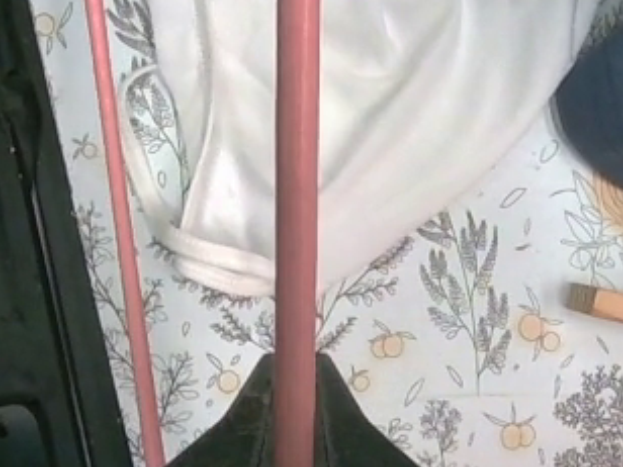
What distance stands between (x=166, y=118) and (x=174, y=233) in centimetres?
4.6

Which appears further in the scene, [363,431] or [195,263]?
[195,263]

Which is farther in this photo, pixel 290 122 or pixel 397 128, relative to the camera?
pixel 397 128

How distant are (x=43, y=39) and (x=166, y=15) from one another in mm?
52

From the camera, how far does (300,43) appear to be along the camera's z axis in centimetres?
8.2

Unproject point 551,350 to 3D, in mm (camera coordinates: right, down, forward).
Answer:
(102, 50, 337)

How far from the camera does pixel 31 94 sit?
0.32m

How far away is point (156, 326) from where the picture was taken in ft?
1.05

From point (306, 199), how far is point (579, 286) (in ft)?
0.90

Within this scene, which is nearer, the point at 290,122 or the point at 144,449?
the point at 290,122

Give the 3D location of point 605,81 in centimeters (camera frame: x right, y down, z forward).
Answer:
(11.4, -5.9, 31.2)

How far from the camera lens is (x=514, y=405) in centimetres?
33.6

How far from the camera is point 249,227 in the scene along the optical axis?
0.32 m

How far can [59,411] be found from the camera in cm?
31.9

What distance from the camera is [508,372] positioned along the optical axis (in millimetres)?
336

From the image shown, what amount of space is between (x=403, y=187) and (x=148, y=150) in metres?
0.10

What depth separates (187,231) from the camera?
318mm
